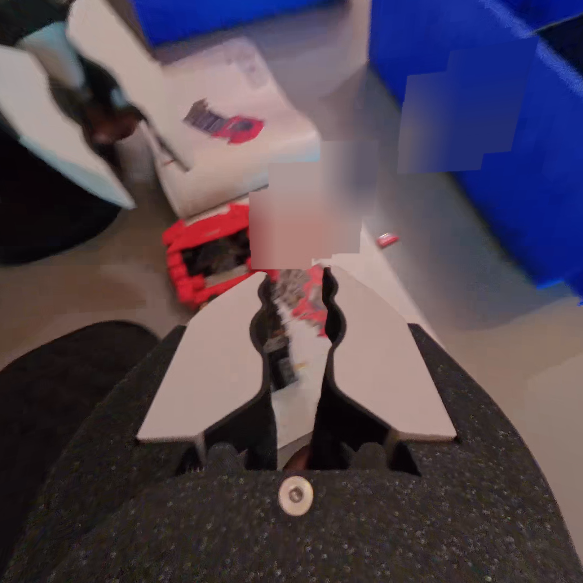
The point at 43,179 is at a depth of 25 cm.
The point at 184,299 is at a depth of 19 cm.
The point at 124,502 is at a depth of 5 cm.
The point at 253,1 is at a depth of 30 cm.
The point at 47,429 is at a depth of 18 cm.
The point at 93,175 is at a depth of 16 cm.
